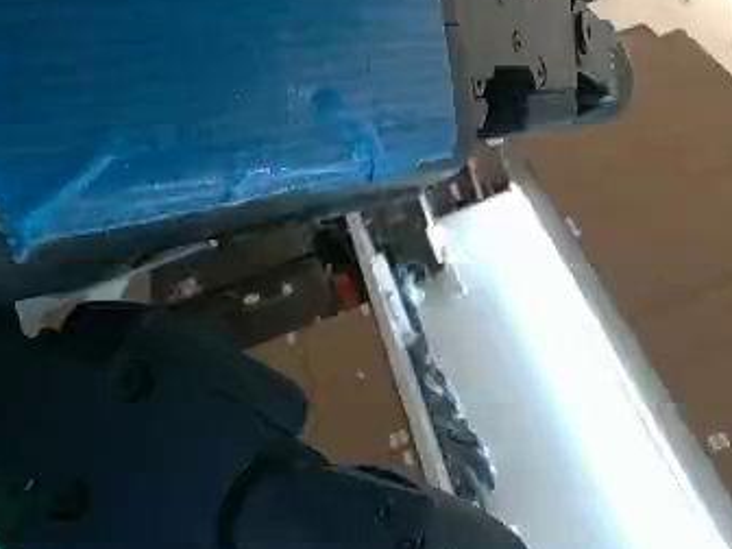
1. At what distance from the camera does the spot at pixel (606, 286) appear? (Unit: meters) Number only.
2.69
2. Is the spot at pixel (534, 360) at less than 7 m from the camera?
Yes
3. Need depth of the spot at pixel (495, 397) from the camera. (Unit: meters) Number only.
2.97
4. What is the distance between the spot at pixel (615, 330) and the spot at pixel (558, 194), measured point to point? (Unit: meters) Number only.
0.64
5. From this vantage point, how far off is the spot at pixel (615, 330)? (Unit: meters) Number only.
2.64
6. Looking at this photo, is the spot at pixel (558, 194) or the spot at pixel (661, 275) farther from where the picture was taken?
spot at pixel (558, 194)
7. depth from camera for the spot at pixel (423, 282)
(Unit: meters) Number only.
3.51
